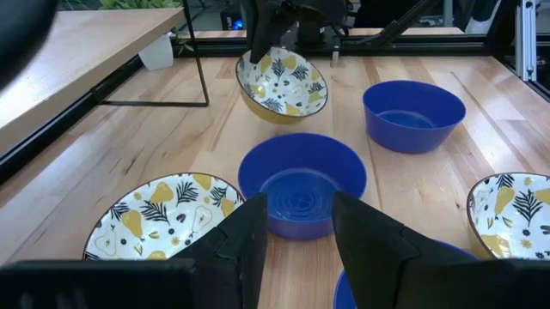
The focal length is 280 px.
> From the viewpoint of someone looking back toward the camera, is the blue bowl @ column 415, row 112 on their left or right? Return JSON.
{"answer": "left"}
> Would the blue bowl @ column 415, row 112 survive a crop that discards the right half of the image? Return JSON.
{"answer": "no"}
